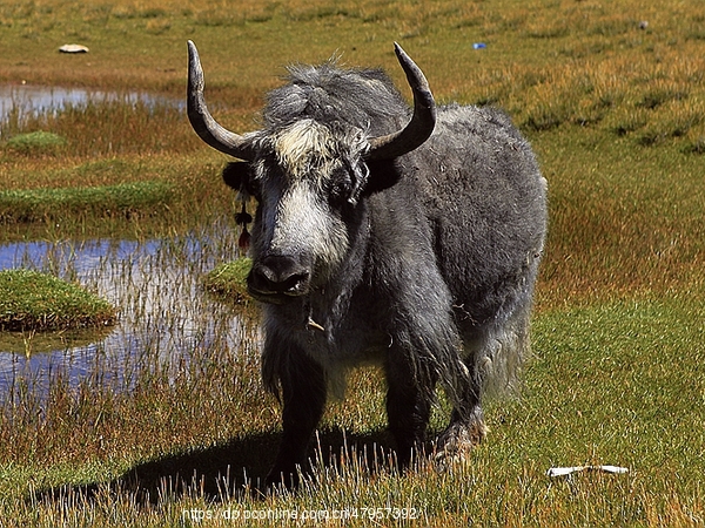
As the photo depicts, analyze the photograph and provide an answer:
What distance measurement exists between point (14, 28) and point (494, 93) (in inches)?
1140

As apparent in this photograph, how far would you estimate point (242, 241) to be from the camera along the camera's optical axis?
246 inches

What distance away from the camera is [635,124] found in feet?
64.9

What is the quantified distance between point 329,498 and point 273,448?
2.22 meters

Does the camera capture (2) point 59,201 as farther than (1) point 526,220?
Yes

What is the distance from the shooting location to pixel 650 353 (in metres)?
9.77

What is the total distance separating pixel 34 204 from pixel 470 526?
44.4ft

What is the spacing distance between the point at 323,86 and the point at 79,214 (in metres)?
11.6

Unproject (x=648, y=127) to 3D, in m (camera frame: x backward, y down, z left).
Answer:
(-19.62, -2.22, -4.79)

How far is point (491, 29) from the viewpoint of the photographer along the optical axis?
39.6 m

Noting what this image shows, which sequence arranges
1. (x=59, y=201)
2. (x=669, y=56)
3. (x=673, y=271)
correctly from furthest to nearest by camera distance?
1. (x=669, y=56)
2. (x=59, y=201)
3. (x=673, y=271)

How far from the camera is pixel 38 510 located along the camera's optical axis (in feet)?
20.6

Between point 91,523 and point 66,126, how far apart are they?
788 inches

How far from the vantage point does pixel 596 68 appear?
78.6ft

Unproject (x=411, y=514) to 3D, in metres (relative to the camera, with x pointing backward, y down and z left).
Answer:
(-5.57, 1.17, -0.28)

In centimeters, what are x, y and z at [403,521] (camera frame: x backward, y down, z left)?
(-547, 118, -23)

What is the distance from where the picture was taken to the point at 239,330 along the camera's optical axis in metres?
12.1

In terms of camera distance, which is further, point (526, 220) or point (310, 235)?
point (526, 220)

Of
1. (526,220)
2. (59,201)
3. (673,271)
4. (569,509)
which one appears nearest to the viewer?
(569,509)

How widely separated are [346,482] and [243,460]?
1.88 meters

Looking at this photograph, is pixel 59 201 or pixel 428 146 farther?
pixel 59 201

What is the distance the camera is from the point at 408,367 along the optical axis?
6.64 metres

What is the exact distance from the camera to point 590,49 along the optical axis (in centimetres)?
3389
